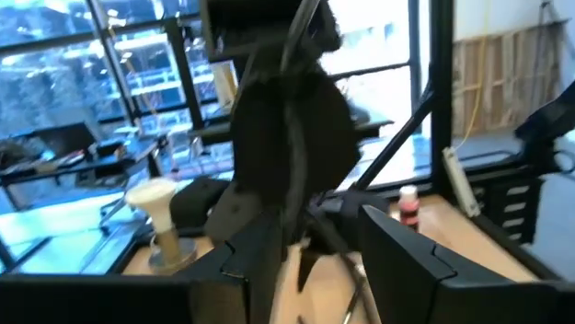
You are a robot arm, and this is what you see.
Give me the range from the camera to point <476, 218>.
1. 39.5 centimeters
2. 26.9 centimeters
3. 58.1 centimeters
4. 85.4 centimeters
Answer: 3.
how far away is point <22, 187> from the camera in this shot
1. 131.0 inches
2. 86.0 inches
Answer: 1.
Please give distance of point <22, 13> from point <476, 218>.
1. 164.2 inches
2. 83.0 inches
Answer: 1.
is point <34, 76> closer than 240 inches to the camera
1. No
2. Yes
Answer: 2.
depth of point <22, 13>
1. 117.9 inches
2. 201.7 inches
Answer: 1.
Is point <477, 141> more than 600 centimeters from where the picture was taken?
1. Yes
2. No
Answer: 2.
